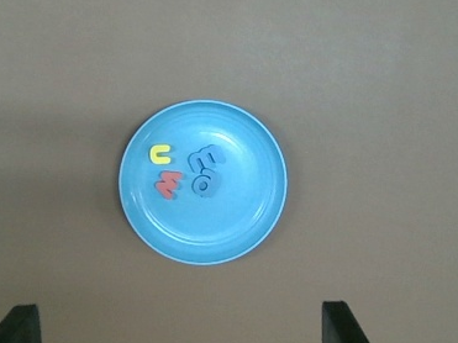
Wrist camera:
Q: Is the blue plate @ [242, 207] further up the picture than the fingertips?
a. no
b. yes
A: b
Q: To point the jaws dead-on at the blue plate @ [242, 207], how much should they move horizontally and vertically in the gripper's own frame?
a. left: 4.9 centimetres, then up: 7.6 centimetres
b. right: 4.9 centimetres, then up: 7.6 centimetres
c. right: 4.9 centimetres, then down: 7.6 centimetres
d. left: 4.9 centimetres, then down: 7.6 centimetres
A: c
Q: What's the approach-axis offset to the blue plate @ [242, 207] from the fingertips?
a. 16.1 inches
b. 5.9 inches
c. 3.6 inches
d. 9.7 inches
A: a
